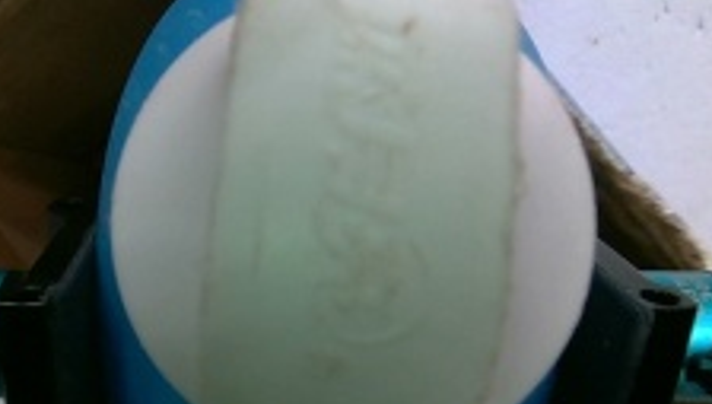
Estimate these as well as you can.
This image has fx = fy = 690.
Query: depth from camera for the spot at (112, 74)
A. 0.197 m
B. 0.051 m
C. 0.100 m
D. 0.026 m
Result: A. 0.197 m
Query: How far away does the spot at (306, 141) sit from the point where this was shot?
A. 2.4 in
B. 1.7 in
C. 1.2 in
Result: A. 2.4 in
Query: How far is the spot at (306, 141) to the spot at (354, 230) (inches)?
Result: 0.4 in
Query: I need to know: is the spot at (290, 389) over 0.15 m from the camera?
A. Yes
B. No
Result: B. No
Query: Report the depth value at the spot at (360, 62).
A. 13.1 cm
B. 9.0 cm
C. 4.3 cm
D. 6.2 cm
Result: D. 6.2 cm
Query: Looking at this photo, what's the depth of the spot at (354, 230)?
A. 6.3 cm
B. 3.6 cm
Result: A. 6.3 cm
